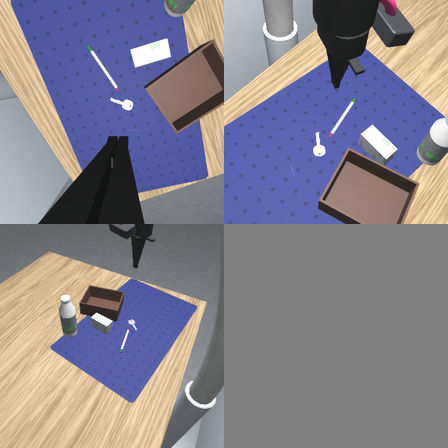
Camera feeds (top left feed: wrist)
[request] Quick one: fingertip distance to the box at pixel 151,53? Report lengths in inches. Format: JSON
[reply] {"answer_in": 8.8}
[request] Quick one: fingertip distance to the key at pixel 124,104? Report lengths in inches. Format: JSON
[reply] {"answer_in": 9.6}
[request] Quick one: fingertip distance to the pen at pixel 103,68? Report lengths in inches. Format: JSON
[reply] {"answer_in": 10.0}
